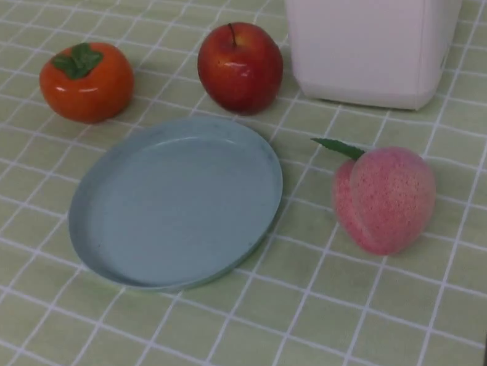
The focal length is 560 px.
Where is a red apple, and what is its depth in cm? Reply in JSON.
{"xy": [239, 56], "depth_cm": 50.1}
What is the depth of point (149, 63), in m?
0.626
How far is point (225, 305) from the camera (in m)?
0.436
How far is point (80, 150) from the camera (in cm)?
56.2
